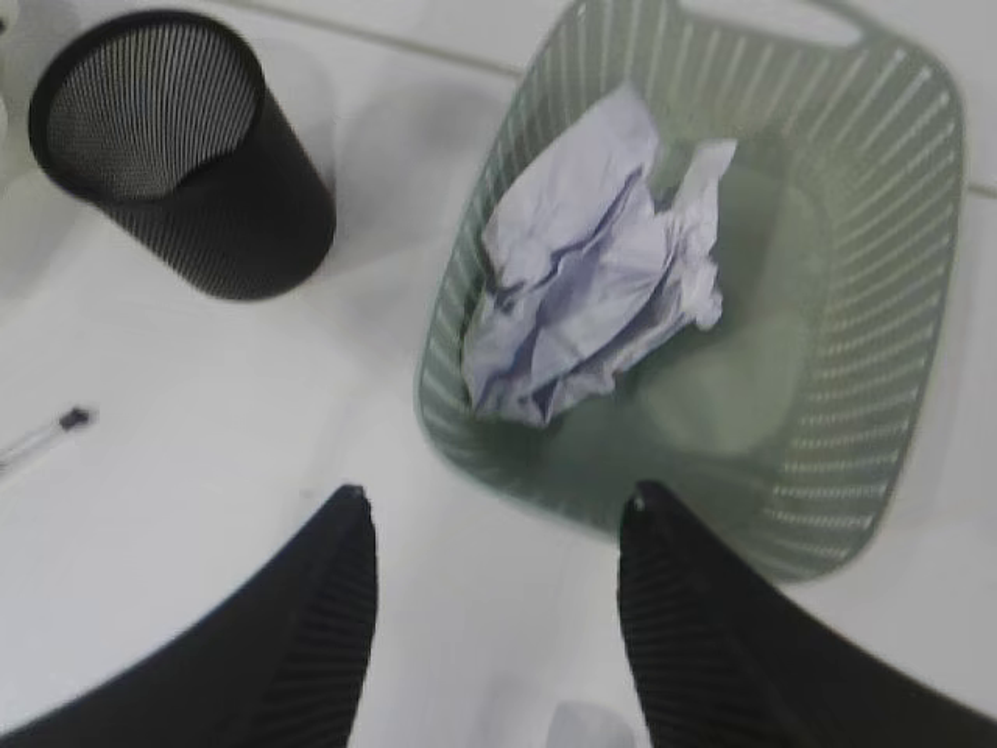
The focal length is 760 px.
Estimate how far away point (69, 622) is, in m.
0.315
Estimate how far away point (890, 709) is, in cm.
6.3
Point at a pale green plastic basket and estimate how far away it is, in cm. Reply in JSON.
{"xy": [871, 312], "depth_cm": 29.9}
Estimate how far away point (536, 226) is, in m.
0.280
